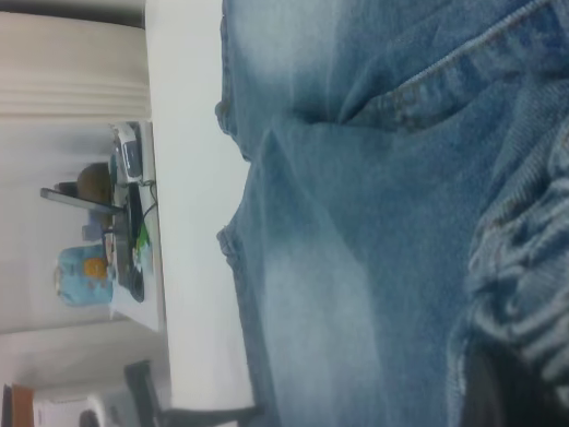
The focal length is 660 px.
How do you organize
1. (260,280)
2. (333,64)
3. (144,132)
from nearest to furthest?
(333,64) < (260,280) < (144,132)

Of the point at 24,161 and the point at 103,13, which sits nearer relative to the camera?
the point at 103,13

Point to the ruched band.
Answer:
(557, 259)

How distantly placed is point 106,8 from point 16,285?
2237mm

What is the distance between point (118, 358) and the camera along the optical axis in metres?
3.10

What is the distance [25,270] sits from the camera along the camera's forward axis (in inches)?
116.82

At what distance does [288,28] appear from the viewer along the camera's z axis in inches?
15.64

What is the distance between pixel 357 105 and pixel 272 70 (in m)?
0.11

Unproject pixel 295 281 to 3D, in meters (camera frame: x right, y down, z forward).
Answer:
(0.007, 0.041, 0.403)

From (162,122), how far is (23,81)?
243mm

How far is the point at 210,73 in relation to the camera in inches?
24.45

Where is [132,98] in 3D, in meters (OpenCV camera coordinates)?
(-0.240, -0.182, 1.051)

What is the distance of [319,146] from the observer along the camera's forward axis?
35.3cm

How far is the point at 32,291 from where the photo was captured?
2.99 meters

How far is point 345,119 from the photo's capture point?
0.34 meters

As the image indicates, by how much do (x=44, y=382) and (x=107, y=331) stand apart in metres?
0.35

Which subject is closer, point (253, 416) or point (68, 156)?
point (253, 416)

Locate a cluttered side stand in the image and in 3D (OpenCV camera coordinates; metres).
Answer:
(115, 239), at (-0.586, 0.091, 2.298)

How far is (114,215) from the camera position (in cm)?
228.7
